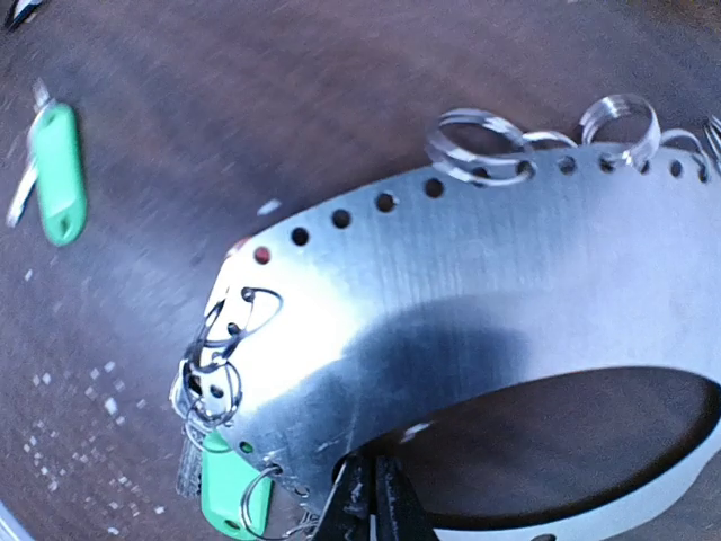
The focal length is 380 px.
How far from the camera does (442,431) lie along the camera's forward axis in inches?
3.53

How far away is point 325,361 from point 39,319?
0.12m

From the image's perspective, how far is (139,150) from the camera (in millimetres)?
95

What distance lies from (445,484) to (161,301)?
9.4 centimetres

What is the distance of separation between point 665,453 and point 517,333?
0.233 feet

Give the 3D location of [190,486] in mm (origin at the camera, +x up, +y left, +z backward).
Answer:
(-73, 58, -105)

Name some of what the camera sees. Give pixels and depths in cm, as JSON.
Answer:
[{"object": "green-tagged key", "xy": [231, 490], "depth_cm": 9.8}]

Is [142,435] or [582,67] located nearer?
[582,67]

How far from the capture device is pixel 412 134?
0.275 feet

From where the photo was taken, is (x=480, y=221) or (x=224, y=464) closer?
(x=480, y=221)

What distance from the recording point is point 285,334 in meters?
0.09

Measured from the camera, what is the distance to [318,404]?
0.09 metres

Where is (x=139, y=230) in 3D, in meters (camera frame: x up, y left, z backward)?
(0.011, 0.066, -0.098)

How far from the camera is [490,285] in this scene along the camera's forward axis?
0.250 ft

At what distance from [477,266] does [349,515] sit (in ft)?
0.19

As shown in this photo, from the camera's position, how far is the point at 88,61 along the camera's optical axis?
0.315 feet

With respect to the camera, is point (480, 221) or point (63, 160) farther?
point (63, 160)

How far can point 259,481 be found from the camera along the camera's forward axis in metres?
0.10
